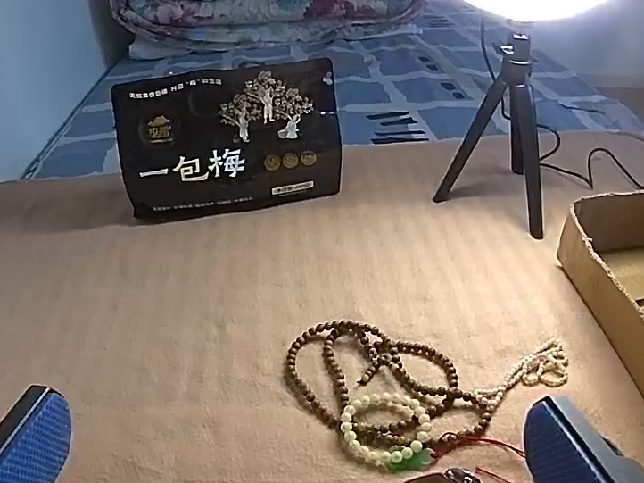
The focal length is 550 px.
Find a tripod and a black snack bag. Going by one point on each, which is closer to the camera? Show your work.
Tripod: pixel (514, 76), depth ≈ 49.7 cm
Black snack bag: pixel (207, 140), depth ≈ 56.1 cm
Depths: 49.7 < 56.1
Answer: tripod
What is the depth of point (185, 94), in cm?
54.2
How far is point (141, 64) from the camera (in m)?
1.171
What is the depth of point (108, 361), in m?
0.421
